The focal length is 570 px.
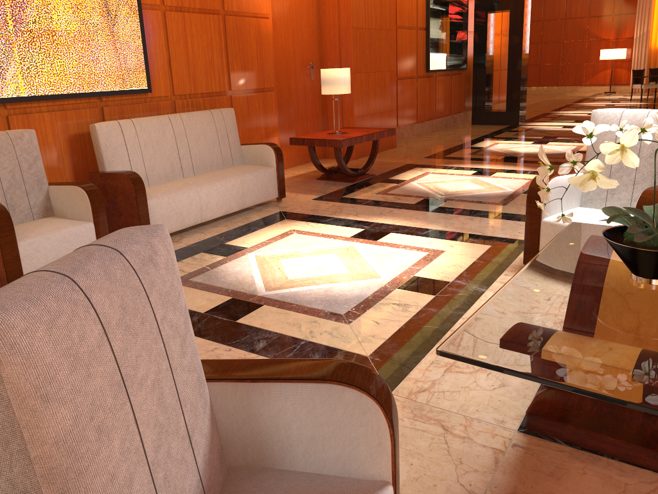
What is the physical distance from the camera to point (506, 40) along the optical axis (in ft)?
46.1

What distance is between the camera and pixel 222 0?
5.82 meters

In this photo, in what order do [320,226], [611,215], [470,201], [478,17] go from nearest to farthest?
[611,215] → [320,226] → [470,201] → [478,17]

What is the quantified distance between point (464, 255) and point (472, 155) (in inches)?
175

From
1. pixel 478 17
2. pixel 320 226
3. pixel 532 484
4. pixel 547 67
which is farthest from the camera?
pixel 547 67

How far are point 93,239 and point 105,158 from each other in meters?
0.94

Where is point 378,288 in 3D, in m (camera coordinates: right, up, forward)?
(0.30, -0.38, 3.39)

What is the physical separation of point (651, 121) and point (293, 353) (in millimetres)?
1748

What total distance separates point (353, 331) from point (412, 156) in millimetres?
5665

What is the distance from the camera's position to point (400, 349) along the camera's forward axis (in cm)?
265

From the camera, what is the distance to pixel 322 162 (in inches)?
316

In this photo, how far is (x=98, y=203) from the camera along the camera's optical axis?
3803 millimetres

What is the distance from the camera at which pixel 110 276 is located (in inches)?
40.3

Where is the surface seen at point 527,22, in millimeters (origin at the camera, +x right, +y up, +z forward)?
(3899, 3956, 11198)

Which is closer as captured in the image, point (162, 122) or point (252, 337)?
point (252, 337)

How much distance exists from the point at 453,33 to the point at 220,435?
35.4 feet

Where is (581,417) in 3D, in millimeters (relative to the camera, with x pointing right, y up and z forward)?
(879, -670, 1980)

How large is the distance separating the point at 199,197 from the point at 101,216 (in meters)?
1.03

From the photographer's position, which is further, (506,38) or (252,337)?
(506,38)

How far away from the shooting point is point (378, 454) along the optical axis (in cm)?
129

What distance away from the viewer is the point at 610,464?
6.06ft

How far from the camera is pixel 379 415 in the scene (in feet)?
4.18

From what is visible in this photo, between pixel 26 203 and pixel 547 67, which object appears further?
pixel 547 67
